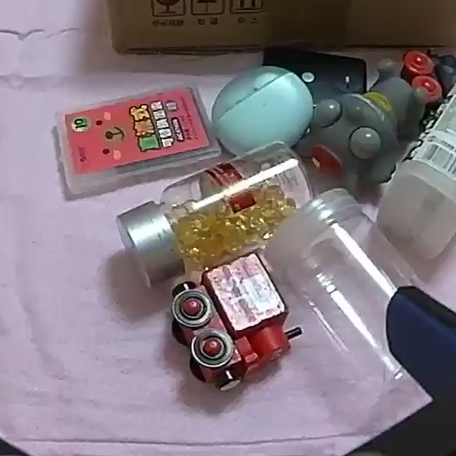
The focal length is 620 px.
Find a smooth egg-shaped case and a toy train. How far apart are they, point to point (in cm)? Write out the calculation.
Smooth egg-shaped case: at (262, 108), depth: about 33.8 cm
Toy train: at (237, 326), depth: about 26.1 cm
Offset in the image plane: about 10.2 cm
Depth offset = 33.8 - 26.1 = 7.7 cm
Distance = sqrt(offset in the image plane^2 + depth offset^2) = sqrt(10.2^2 + 7.7^2) = 12.8 cm
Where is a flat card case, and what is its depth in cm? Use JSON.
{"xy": [138, 137], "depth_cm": 34.5}
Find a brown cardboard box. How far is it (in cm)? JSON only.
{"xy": [295, 5], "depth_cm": 36.6}
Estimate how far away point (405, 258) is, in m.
0.307
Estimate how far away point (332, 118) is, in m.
0.324
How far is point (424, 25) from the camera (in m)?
0.379
